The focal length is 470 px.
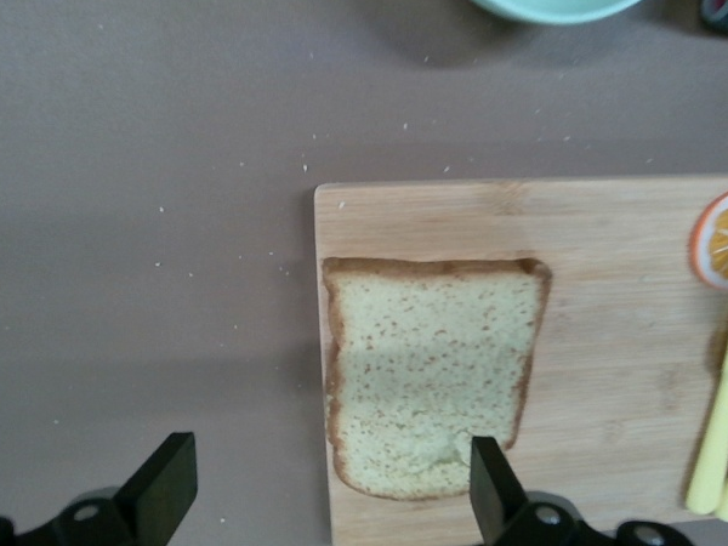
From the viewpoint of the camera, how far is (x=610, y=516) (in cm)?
31.4

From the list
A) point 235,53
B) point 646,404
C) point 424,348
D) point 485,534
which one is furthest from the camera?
point 646,404

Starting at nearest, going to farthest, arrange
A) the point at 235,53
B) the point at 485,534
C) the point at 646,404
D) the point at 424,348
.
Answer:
1. the point at 485,534
2. the point at 235,53
3. the point at 424,348
4. the point at 646,404

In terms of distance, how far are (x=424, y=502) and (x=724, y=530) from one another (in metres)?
0.24

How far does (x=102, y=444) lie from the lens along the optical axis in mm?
277

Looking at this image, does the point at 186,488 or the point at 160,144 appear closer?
the point at 186,488

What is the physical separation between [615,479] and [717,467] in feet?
0.22

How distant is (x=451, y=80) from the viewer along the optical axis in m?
0.23

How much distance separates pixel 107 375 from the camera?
0.865ft

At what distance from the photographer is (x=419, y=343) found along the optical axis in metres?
0.25

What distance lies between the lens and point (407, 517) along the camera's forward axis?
0.977 feet

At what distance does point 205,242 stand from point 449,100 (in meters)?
0.14

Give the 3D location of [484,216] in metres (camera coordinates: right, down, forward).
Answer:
(0.062, -0.029, 0.242)

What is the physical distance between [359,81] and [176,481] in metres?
0.19

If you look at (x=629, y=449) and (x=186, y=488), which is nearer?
(x=186, y=488)

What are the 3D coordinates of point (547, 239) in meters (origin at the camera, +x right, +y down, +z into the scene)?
(0.098, -0.018, 0.248)

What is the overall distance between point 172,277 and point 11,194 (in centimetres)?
8.5

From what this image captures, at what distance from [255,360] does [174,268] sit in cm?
6.8

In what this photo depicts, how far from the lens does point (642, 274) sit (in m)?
0.26

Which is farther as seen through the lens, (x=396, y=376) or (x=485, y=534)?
(x=396, y=376)

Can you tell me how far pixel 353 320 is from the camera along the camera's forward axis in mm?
242

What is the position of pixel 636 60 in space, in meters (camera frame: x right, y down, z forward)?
(0.140, -0.109, 0.238)

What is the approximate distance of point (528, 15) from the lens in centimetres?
17.3
